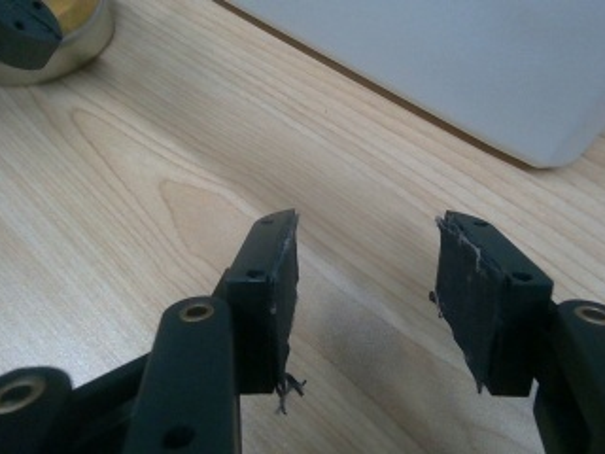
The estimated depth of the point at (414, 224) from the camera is 0.14 m.
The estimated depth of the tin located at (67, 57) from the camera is 0.18 m.
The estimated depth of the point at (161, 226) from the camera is 0.15 m.
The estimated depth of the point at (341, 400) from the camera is 0.11 m.
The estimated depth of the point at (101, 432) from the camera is 0.06 m.
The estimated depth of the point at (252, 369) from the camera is 0.08 m.
